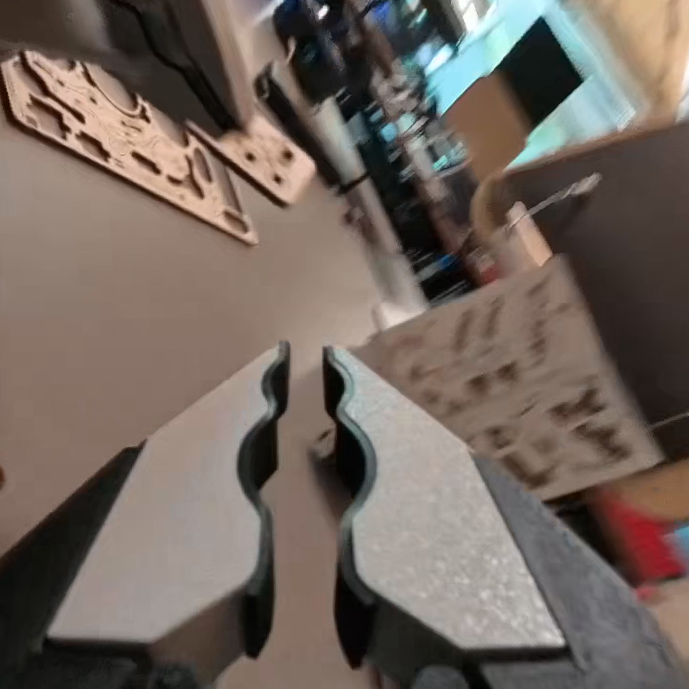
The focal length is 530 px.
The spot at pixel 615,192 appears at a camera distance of 50 centimeters.
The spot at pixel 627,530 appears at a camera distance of 161 centimeters.
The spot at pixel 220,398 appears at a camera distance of 11 centimeters.
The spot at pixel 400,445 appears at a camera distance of 10 centimeters.
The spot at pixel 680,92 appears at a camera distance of 462 centimeters.
